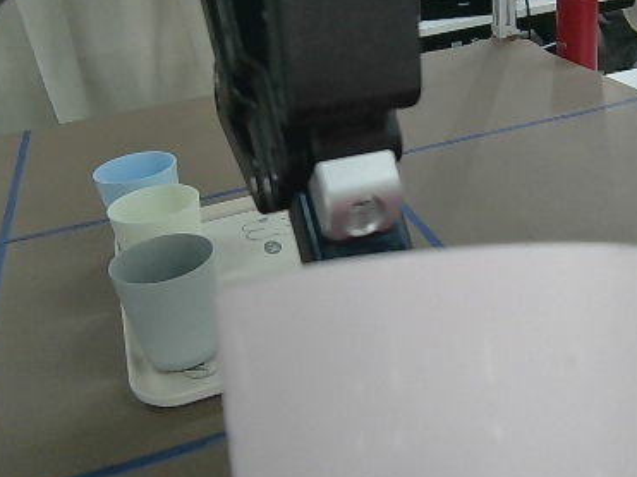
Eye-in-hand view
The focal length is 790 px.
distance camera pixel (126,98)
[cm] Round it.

Approx. 181 cm

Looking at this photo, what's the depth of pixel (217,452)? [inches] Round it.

Approx. 21 in

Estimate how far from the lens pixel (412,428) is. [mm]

Approx. 117 mm

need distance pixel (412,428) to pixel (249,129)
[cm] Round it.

Approx. 13 cm

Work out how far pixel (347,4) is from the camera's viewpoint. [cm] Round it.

Approx. 17 cm

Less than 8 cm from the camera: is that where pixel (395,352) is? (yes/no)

No

